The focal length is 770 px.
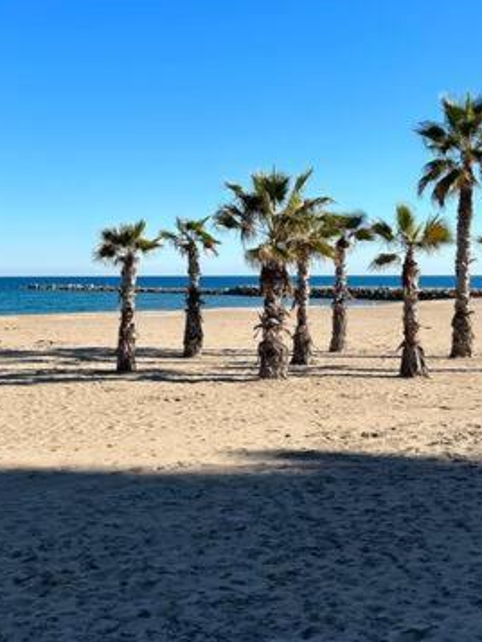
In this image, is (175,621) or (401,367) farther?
(401,367)

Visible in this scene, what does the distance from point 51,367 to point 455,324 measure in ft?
48.0

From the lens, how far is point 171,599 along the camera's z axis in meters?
7.00

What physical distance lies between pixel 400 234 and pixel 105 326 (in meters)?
32.2

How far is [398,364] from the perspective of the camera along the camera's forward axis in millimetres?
27256

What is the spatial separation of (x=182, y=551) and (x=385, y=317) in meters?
51.3

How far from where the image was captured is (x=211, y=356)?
1186 inches

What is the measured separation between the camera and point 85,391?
20.0 m

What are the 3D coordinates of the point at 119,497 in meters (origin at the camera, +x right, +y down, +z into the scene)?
(-1.61, 2.30, 10.25)

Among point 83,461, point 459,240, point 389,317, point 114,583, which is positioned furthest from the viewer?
point 389,317

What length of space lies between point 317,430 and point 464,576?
24.3ft

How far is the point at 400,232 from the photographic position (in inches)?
940

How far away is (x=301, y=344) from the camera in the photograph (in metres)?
26.2

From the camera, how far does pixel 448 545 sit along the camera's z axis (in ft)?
28.0

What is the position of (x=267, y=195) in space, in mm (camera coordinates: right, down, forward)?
(748, -3668, 22223)

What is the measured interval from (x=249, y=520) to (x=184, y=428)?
19.2 feet

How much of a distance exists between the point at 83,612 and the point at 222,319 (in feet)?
167

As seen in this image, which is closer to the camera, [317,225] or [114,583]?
[114,583]

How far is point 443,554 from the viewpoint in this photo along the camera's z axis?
8233mm

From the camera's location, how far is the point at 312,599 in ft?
23.0

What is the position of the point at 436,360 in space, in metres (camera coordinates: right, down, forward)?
(6.94, 1.37, 28.23)

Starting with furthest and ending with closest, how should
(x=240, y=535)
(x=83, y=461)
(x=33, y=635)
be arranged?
(x=83, y=461) → (x=240, y=535) → (x=33, y=635)
